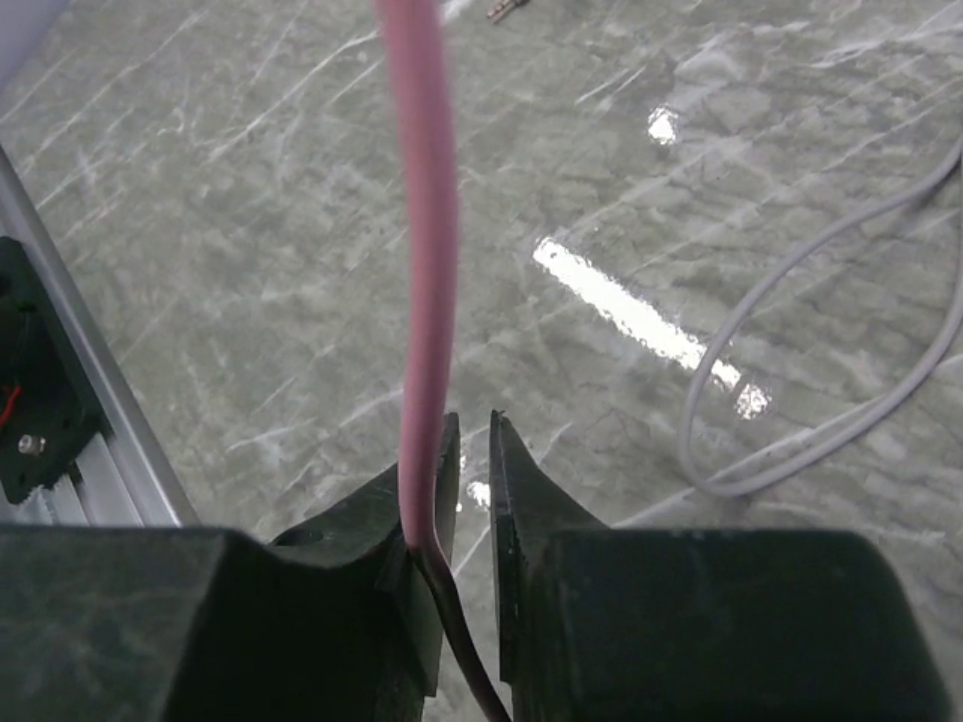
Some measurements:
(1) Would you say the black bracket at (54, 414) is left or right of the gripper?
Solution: left
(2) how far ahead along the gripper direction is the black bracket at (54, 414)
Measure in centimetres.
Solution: 10.0 cm
